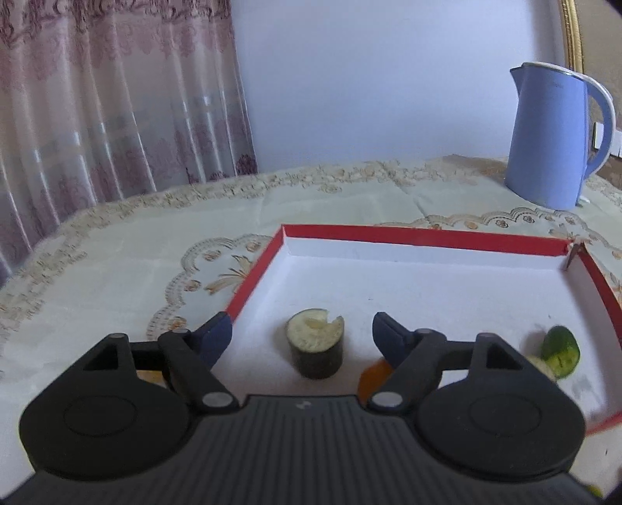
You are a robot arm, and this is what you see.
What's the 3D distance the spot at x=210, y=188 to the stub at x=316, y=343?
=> ~41.3 centimeters.
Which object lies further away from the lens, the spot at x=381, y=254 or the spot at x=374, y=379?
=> The spot at x=381, y=254.
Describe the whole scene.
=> A black two-fingered gripper reaches over a table covered with a cream, embroidered cloth. In front of it is a shallow white tray with a red rim, holding what look like cut pieces of vegetables. A blue pitcher or kettle stands at the back right, and a patterned pinkish curtain hangs at the left beside a pale wall.
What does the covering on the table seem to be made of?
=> Fabric, with embroidered decoration
